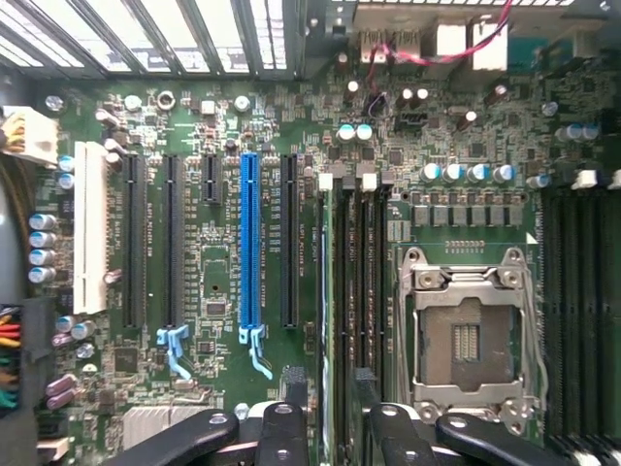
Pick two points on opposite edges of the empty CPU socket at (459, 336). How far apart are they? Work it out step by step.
True size: about 7.8 cm
Endpoints: (397, 336), (535, 338)
Size in pixels = sqrt((535 - 397)^2 + (338 - 336)^2) = 138 px
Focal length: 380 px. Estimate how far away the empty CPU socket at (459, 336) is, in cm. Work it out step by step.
Depth = focal length * true size / size in pixels = 380 * 7.8 / 138 = 21.5 cm
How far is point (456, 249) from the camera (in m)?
0.211
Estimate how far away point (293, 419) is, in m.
0.095
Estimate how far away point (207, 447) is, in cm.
8.0
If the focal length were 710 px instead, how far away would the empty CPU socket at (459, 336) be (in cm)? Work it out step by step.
Depth = focal length * true size / size in pixels = 710 * 7.8 / 138 = 40.1 cm
